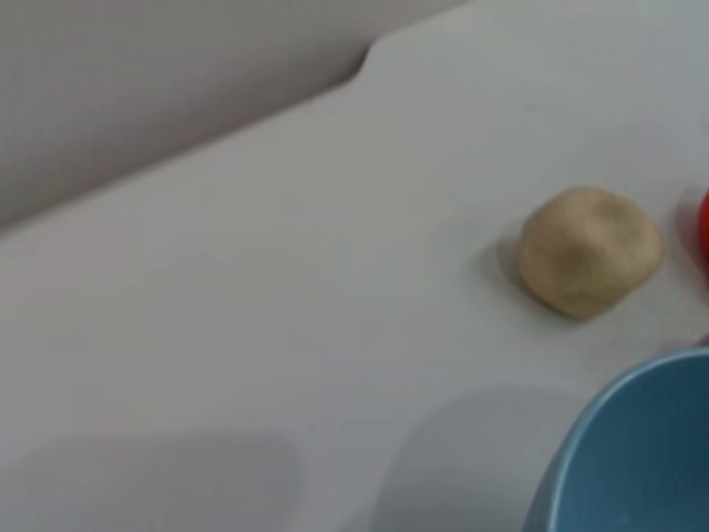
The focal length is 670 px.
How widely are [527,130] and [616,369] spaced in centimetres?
16.1

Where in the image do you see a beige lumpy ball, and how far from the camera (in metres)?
[589, 251], 0.296 metres

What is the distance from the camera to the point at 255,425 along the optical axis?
266 mm

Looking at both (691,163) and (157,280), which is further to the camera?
(691,163)

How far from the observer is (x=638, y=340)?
1.062 ft

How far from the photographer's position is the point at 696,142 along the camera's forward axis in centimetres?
42.7

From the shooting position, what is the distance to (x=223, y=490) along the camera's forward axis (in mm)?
249

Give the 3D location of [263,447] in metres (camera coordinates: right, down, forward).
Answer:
(-0.032, 0.069, 0.261)

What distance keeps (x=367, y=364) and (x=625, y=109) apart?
265 millimetres

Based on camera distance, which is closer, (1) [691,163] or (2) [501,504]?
(2) [501,504]

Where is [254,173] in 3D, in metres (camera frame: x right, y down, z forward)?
(-0.048, -0.049, 0.347)

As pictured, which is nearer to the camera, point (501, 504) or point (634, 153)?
point (501, 504)

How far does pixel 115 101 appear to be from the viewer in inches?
12.74

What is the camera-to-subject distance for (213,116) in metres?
0.377

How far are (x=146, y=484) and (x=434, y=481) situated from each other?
10.8 cm

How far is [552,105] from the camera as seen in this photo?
425 millimetres

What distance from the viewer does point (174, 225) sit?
318 mm

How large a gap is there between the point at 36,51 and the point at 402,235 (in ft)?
0.594
